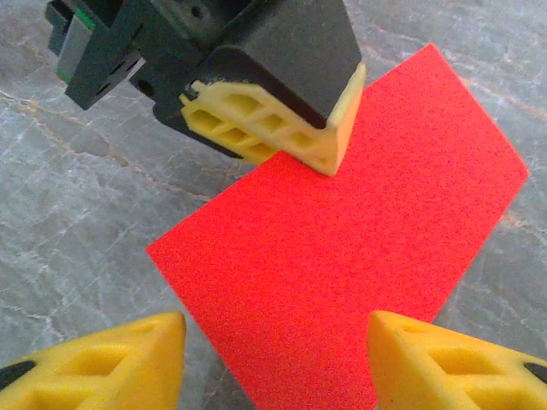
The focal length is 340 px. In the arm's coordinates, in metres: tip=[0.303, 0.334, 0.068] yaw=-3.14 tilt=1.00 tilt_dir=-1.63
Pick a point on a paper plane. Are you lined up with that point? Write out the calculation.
Paper plane: pixel (360, 239)
Spot straight below the gripper: (276, 331)
Offset right in the picture ≈ 0.031 m
Offset up in the picture ≈ 0.034 m
Picture right, in the arm's axes = (cos(yaw), sin(yaw)) = (cos(-3.14), sin(-3.14)) = (-1.000, -0.002)
Picture up, in the arm's axes = (-sin(yaw), cos(yaw)) = (0.002, -1.000)
Move = offset right * picture right + offset up * picture up = 0.031 * (-1.000, -0.002) + 0.034 * (0.002, -1.000) = (-0.031, -0.034) m
New position = tip + move = (0.303, 0.334) + (-0.031, -0.034) = (0.272, 0.300) m
Distance to move = sqrt((-0.031)^2 + (-0.034)^2) = 0.046 m
Lined up (within 0.02 m)? 0.046 >= 0.02, so no
